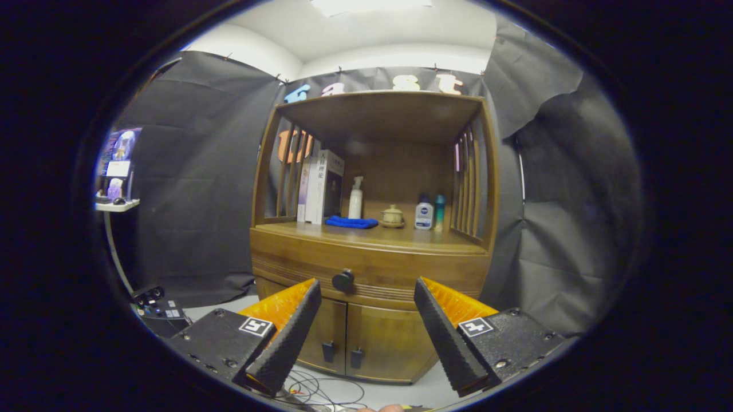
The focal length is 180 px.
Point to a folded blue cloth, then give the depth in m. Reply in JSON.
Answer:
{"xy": [351, 222], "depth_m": 0.556}

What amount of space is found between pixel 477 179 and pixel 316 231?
0.42m

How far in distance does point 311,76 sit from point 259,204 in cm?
147.8

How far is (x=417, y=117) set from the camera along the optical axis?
1.462 ft

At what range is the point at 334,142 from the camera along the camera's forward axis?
2.342 ft

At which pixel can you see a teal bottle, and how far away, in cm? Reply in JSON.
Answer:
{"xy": [438, 212], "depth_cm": 62.2}

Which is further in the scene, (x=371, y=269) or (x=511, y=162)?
(x=511, y=162)

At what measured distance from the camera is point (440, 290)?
0.382 ft

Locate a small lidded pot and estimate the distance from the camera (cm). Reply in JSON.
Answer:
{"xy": [392, 217], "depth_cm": 59.8}

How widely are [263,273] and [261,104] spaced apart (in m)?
1.44

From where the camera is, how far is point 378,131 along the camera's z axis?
1.897 ft

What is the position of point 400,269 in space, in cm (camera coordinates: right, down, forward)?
(5.3, 12.9, 31.9)

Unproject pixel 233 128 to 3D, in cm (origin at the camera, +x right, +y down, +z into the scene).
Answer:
(-95.2, -63.5, 87.4)

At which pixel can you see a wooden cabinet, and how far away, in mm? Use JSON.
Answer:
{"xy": [371, 252], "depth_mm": 332}

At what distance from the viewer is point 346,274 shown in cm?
31.8

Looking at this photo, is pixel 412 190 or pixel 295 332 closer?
pixel 295 332

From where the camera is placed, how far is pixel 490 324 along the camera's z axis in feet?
0.18

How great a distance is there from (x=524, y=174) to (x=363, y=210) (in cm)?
85.8

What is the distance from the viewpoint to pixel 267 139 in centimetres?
41.1

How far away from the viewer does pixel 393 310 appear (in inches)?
12.54

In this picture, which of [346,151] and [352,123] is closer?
[352,123]

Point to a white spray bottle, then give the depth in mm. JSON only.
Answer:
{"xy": [355, 197], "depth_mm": 646}
